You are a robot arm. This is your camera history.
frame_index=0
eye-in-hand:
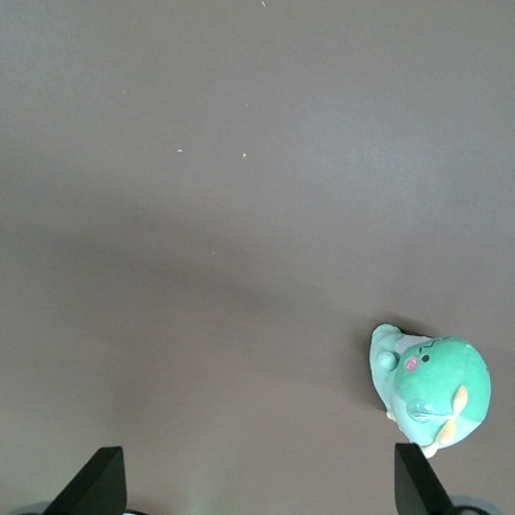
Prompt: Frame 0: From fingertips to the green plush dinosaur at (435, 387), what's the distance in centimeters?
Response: Roughly 34.8 centimeters.

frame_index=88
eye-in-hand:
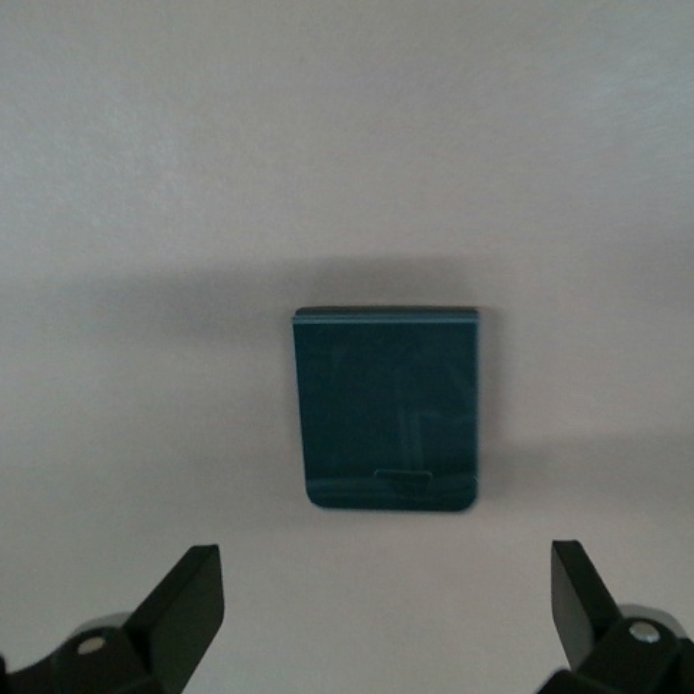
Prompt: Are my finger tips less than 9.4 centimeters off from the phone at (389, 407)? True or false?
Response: True

